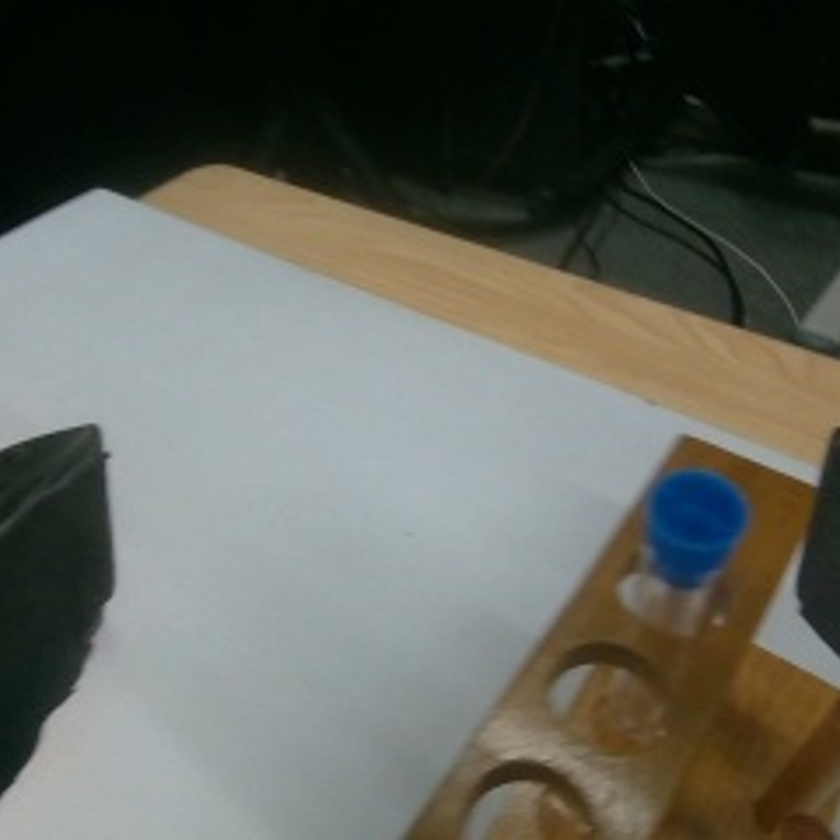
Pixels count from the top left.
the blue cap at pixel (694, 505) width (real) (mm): 16
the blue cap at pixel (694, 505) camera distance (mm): 132
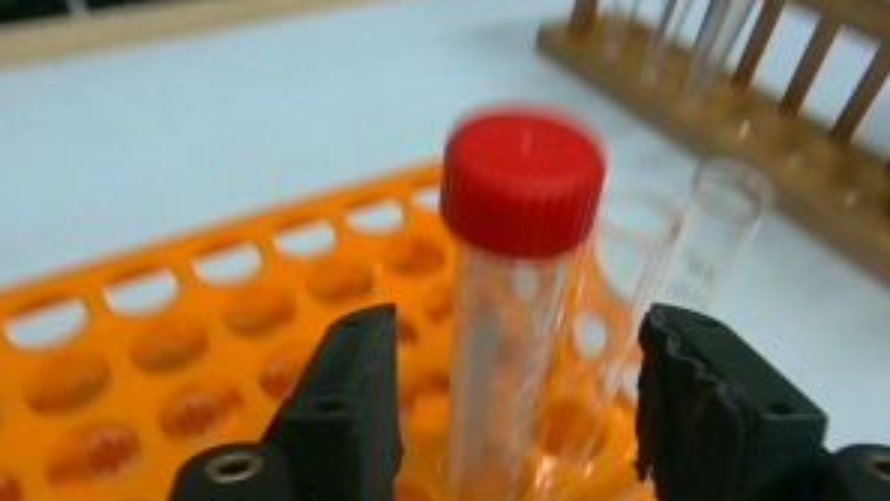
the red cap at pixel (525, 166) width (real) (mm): 19
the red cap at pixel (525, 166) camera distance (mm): 76
